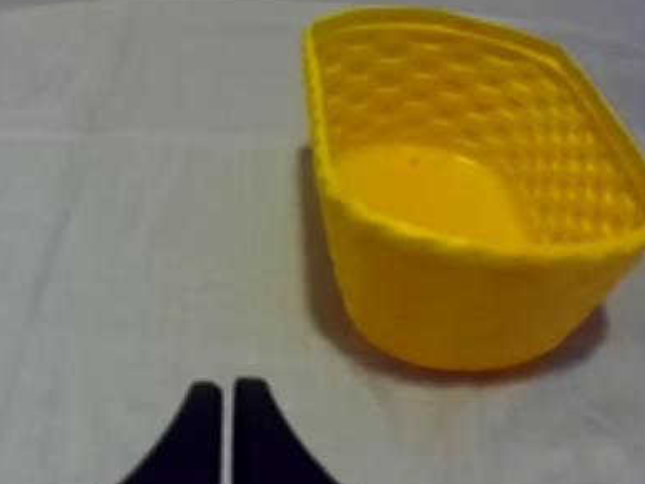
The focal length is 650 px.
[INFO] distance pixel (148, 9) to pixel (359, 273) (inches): 16.3
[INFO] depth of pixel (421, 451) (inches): 11.3
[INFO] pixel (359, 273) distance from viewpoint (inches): 11.0
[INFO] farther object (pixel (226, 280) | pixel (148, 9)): pixel (148, 9)
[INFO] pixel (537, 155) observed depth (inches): 15.9
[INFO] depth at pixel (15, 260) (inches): 13.2
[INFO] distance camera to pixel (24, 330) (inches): 12.0
